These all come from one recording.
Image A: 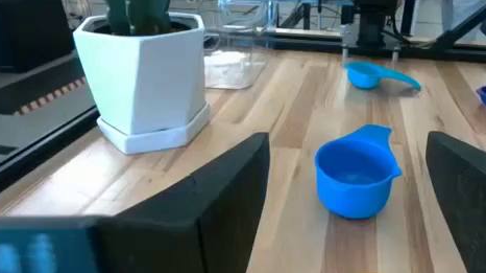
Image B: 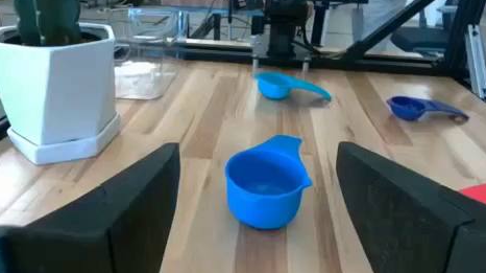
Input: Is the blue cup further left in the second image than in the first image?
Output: yes
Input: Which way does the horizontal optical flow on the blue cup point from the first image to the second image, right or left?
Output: left
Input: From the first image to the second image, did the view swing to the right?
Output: yes
